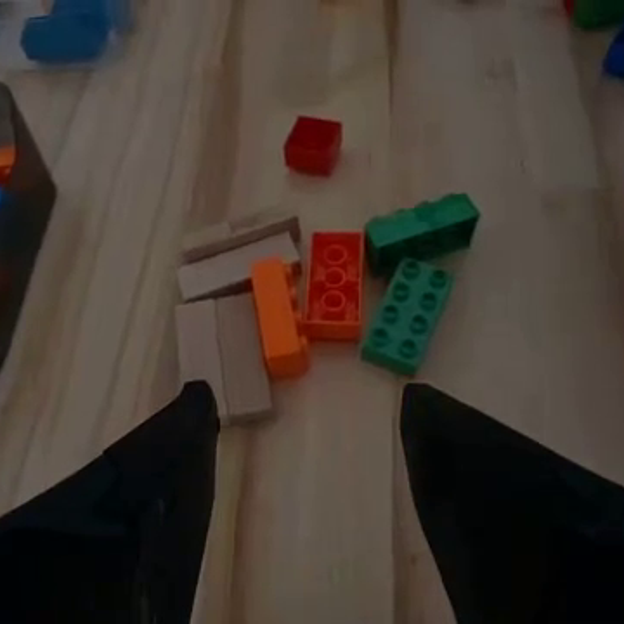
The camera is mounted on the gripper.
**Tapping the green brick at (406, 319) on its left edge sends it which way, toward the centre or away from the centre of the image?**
away from the centre

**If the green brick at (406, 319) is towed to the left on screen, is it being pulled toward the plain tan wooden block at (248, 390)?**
yes

